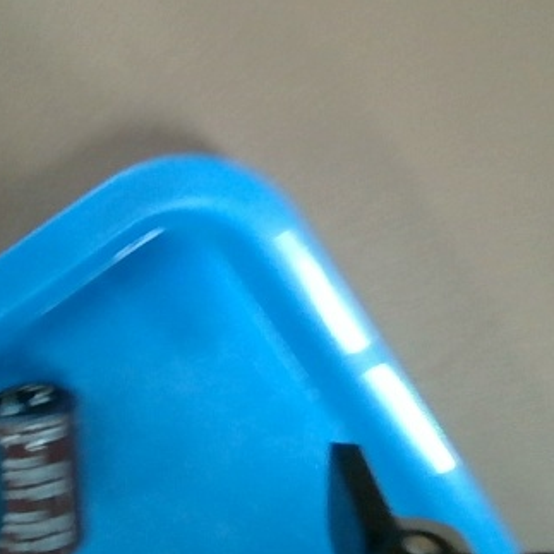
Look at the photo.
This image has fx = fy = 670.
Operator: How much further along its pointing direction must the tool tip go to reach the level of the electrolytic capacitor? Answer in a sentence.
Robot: The electrolytic capacitor is 0.010 m ahead.
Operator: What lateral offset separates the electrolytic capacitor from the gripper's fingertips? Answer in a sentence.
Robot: That's 0.035 m to the left.
